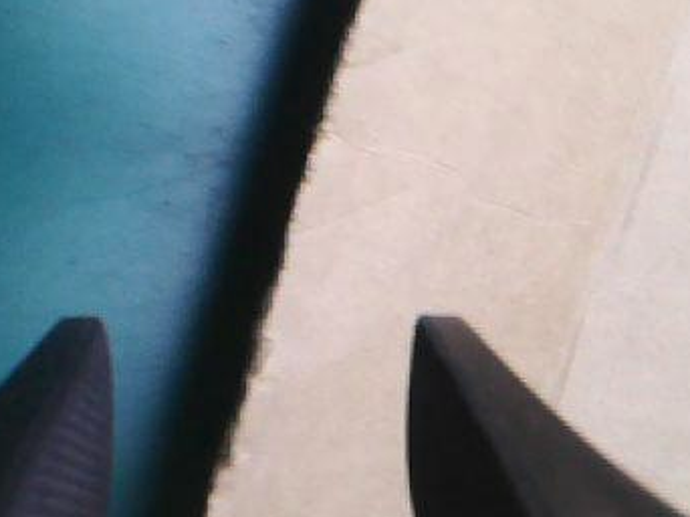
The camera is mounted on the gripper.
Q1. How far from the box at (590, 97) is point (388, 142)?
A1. 0.057m

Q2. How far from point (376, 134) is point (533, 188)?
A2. 0.047m

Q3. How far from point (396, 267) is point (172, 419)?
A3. 0.067m

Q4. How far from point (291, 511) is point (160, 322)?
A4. 0.062m

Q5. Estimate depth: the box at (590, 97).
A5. 0.263m

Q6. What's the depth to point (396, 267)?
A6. 0.257m

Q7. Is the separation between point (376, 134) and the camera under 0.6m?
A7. yes

